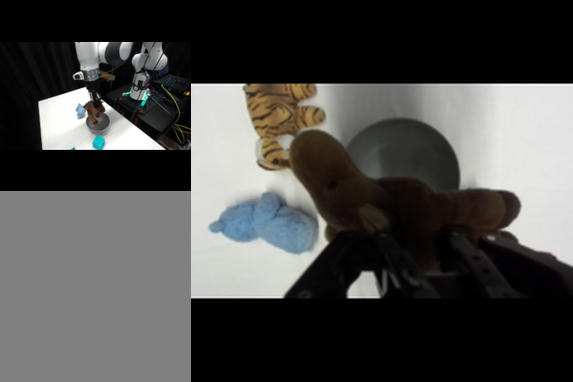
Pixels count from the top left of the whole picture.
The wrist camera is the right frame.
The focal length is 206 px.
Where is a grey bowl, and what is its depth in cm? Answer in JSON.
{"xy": [415, 154], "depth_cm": 33.0}
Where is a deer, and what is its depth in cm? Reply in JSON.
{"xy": [388, 205], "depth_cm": 13.8}
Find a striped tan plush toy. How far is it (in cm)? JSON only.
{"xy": [280, 115], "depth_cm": 26.6}
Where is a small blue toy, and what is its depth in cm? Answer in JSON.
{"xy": [271, 225], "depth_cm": 29.4}
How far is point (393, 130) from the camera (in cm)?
30.5
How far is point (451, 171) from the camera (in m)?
0.300
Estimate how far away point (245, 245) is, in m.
0.362
